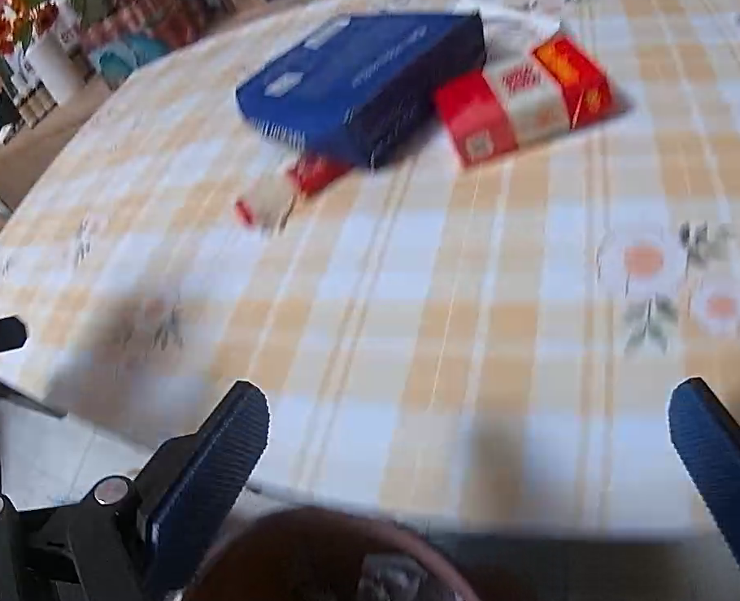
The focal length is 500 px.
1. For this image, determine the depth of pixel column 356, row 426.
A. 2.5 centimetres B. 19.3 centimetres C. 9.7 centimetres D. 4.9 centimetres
B.
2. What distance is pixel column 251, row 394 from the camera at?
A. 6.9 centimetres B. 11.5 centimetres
B.
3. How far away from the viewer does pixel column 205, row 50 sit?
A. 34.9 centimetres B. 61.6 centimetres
B.
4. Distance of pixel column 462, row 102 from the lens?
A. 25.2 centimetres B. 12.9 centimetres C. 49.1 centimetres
A.
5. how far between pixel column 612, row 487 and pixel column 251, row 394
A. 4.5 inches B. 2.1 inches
A.
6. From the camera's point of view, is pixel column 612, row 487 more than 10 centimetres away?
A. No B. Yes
B.
